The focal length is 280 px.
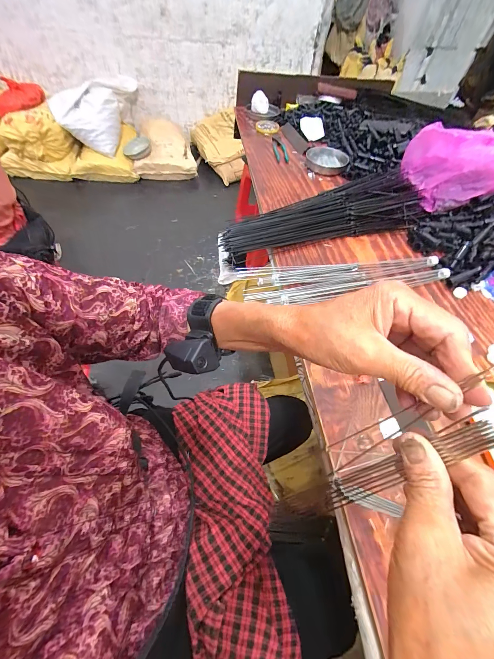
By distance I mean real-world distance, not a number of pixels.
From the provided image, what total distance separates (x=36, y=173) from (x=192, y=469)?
7.560 feet

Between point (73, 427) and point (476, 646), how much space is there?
0.250 meters

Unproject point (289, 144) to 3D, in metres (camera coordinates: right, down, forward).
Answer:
(0.140, -0.619, 0.922)

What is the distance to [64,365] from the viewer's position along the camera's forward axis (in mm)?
250

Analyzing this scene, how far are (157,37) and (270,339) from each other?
250.8cm

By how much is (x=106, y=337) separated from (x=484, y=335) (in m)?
0.654

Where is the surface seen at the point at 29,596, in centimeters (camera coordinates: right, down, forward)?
(-12.3, 15.1, 15.7)

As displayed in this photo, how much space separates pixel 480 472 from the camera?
0.526 feet

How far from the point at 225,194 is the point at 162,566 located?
2.101 metres

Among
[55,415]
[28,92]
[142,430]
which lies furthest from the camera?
[28,92]

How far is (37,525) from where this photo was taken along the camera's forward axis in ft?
0.550

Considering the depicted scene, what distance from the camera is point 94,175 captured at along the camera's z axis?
1880mm

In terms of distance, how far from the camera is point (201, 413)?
0.554 meters

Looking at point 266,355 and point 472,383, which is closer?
point 472,383

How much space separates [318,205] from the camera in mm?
692

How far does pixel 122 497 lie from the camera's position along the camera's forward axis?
258mm

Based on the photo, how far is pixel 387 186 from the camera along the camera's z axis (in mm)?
748

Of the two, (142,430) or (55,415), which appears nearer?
(55,415)

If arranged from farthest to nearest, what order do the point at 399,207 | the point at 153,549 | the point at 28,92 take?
the point at 28,92
the point at 399,207
the point at 153,549

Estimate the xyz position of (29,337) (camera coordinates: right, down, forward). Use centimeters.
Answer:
(-16.3, 0.6, 20.3)

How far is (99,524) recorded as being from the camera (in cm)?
22.4

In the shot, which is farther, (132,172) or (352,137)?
(132,172)

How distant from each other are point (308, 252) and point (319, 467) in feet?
2.281
